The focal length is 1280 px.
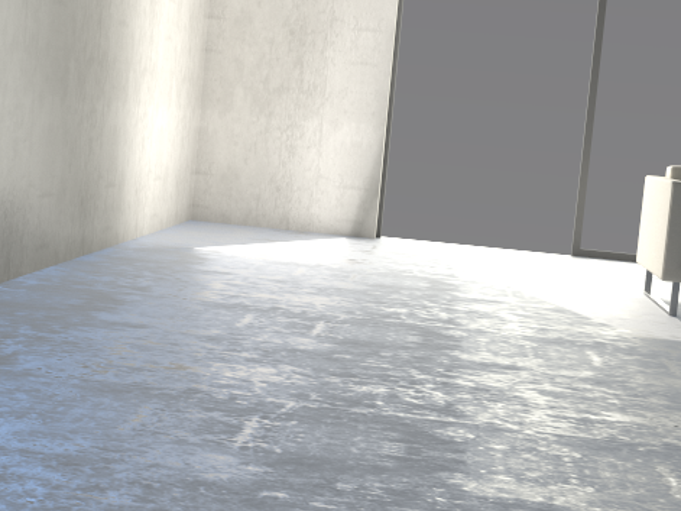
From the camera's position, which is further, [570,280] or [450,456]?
[570,280]

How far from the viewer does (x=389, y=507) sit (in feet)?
8.04

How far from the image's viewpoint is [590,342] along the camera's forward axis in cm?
473

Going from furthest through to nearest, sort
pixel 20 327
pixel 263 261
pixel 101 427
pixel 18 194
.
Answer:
pixel 263 261, pixel 18 194, pixel 20 327, pixel 101 427

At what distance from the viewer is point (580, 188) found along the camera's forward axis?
26.9 ft

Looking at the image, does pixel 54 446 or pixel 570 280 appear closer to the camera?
pixel 54 446

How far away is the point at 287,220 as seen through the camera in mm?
8217

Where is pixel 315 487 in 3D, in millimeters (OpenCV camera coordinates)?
(-49, 454, 2535)

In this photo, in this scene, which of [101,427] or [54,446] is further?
[101,427]

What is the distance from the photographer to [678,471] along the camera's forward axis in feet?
9.68

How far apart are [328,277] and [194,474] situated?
135 inches

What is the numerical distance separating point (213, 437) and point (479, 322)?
2.29 m

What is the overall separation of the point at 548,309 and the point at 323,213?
9.39 feet

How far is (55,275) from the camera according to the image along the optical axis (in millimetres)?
5131

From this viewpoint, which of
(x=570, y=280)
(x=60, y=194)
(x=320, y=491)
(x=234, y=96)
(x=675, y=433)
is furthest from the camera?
(x=234, y=96)

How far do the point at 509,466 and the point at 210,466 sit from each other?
677 mm

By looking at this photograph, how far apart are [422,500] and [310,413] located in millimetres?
690

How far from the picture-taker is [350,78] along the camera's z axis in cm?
810

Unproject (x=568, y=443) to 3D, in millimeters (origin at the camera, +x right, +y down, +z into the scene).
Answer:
(547, 450, 3111)

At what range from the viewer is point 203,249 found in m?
6.60

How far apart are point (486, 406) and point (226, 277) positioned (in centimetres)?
234

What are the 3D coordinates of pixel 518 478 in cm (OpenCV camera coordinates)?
(38, 47, 275)

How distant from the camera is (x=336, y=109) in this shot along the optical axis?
8.12 m
